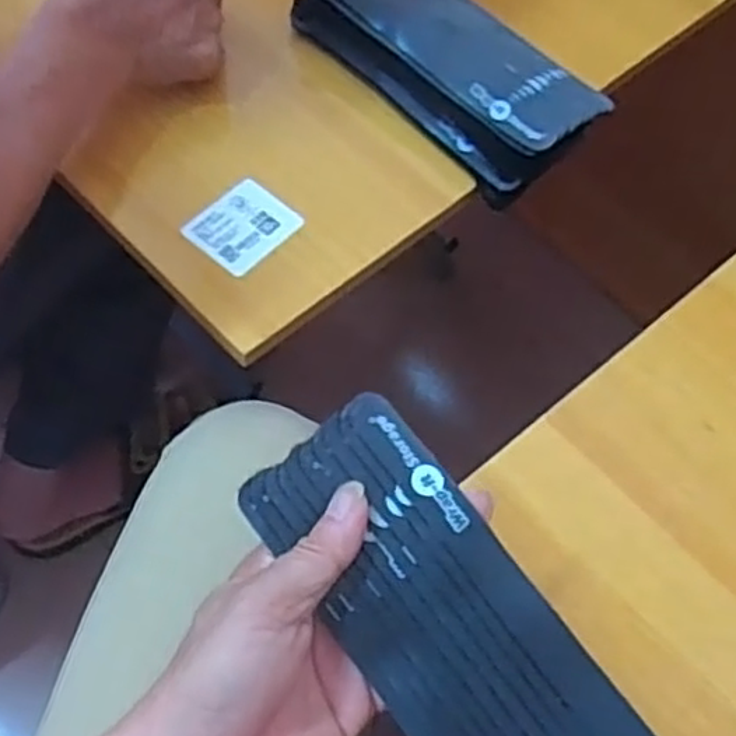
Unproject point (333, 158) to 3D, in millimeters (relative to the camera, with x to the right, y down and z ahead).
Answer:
(-22, -133, 581)

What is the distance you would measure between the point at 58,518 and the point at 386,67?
0.573 metres

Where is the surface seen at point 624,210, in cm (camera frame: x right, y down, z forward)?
(29.4, -17.8, 104.3)

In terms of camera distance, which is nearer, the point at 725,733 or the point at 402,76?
the point at 725,733

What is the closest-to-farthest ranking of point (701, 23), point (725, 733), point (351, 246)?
point (725, 733)
point (351, 246)
point (701, 23)

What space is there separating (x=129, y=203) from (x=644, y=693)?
40.0 centimetres

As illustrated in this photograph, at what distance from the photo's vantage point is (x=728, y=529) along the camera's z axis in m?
0.470

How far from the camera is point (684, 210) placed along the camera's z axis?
3.246 feet

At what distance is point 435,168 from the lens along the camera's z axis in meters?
0.575

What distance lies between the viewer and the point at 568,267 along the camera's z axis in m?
1.118

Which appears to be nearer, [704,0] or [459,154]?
[459,154]

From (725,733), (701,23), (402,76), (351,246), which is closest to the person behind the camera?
(725,733)

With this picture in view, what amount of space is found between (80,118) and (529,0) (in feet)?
1.161

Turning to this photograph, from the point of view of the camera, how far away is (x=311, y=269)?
535 mm

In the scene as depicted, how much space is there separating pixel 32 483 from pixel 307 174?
1.584ft

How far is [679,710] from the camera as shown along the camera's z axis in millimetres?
415

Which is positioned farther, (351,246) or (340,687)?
(351,246)

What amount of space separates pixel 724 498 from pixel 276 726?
0.284 meters

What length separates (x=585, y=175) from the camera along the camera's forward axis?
3.473ft

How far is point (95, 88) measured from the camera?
52.8 centimetres

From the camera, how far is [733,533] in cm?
46.9

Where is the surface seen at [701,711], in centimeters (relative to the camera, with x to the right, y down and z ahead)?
(16.0, 16.5, 41.6)

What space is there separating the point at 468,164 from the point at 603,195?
0.524 meters
